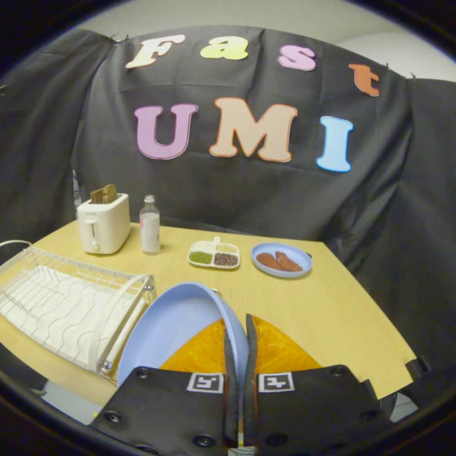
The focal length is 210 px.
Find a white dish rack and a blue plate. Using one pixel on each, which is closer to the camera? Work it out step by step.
White dish rack: pixel (73, 303), depth ≈ 31.4 cm
Blue plate: pixel (267, 247), depth ≈ 69.1 cm
Comparison: 31.4 < 69.1
Closer to the camera: white dish rack
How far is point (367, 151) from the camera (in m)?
0.75
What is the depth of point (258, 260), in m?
0.61
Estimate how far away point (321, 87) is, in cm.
65.7
